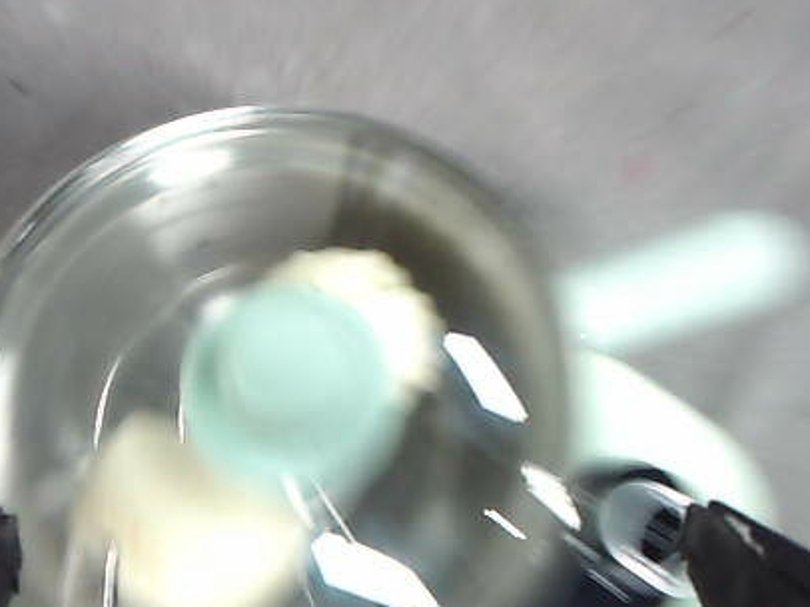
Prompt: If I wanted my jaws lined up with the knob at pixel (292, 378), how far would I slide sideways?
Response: left by 1.4 centimeters

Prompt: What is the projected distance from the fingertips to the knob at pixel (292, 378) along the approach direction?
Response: 6.3 centimeters

